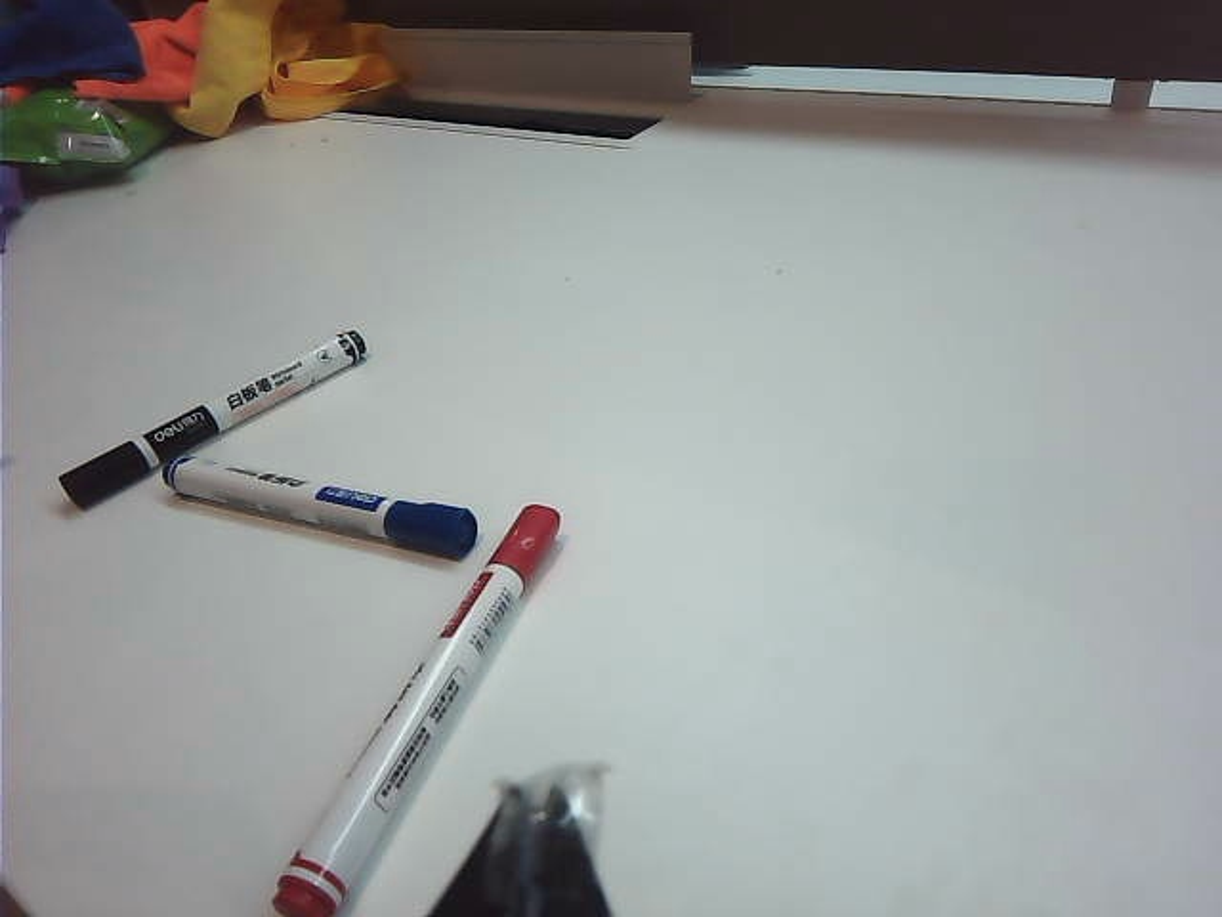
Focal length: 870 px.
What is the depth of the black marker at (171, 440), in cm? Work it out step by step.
Actual size ≈ 14.4 cm
Edges: (66, 495), (363, 342)
Size in pixels = sqrt((363 - 66)^2 + (495 - 342)^2) = 334 px
Depth = focal length * actual size / size in pixels = 870 * 14.4 / 334 = 37.5 cm
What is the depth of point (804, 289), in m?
0.443
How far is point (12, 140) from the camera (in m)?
0.730
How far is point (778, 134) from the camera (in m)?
0.638
